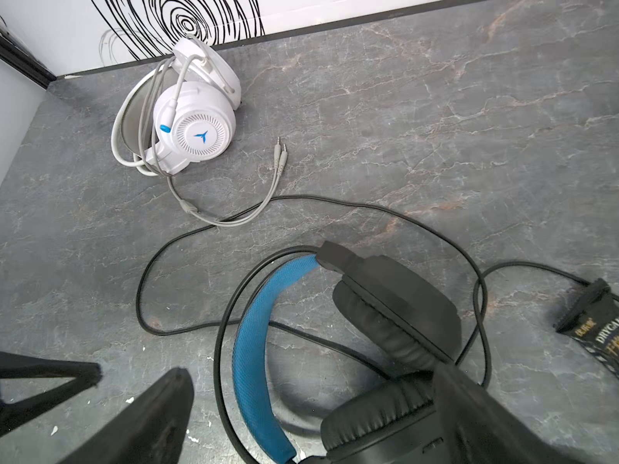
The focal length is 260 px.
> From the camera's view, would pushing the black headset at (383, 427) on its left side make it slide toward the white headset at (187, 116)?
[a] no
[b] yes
[a] no
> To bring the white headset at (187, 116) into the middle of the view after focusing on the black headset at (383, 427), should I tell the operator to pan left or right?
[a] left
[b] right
[a] left
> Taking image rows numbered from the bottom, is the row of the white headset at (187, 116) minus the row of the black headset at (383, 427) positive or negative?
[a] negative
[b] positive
[b] positive
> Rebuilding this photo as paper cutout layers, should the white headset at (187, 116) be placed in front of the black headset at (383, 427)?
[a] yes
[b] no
[b] no
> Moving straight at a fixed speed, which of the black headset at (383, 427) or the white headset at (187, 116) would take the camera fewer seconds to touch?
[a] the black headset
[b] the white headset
[a] the black headset
